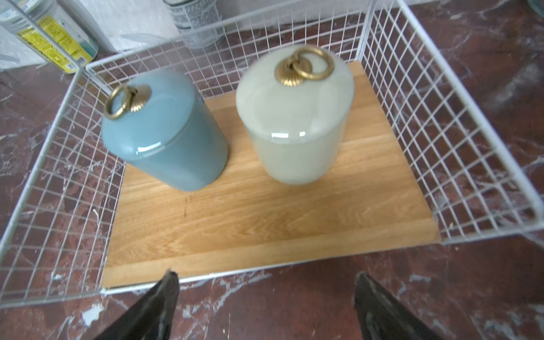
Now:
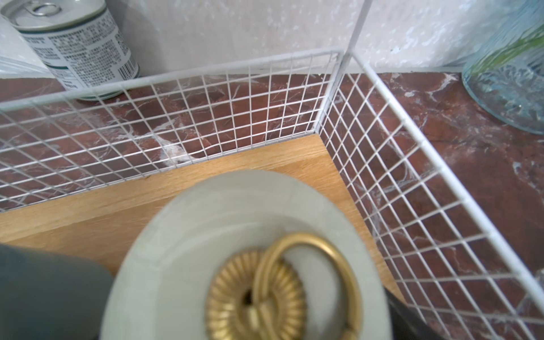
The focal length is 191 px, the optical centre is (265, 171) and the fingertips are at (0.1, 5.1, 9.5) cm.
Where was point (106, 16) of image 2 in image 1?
out of view
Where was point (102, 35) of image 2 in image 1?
[209, 3]
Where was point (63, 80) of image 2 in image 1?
[186, 38]
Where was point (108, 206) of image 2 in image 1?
[217, 106]
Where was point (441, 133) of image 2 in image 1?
[483, 46]
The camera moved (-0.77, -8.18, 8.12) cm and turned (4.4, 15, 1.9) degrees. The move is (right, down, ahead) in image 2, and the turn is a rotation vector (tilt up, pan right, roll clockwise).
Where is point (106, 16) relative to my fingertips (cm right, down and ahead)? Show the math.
Match in image 1: out of view, so can't triangulate
Depth ~ 16.9 cm
Right of the camera ~ -14.1 cm
Down from the camera ~ -12.8 cm
From the fingertips = (right, down, depth) - fingertips = (-14.1, -12.8, 16.9) - (0.1, 5.1, 9.5) = (-14.2, -17.9, 7.4) cm
Would the fingertips close on that exact spot? no
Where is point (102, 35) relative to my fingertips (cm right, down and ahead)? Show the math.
Match in image 1: (209, 3)
Lens distortion: small
With the camera's turn undone = (209, 3) rotated by (-4.4, -15, -1.9) degrees = (149, 12)
Disparity in x = 149 - 102 = 47 px
Pixels from centre = 149 - 265 = -116 px
Depth = (focal length * move right - pixels from centre * move ahead) / disparity = (191 * (-0.77) - (-116) * 8.12) / 47 = (-147.07 - (-941.92)) / 47 = 794.85 / 47 = 16.9 cm
Right of the camera ~ -14.5 cm
Down from the camera ~ -11.2 cm
From the fingertips = (right, down, depth) - fingertips = (-14.5, -11.2, 16.9) - (0.1, 5.1, 9.5) = (-14.6, -16.3, 7.4) cm
Would the fingertips close on that exact spot? no
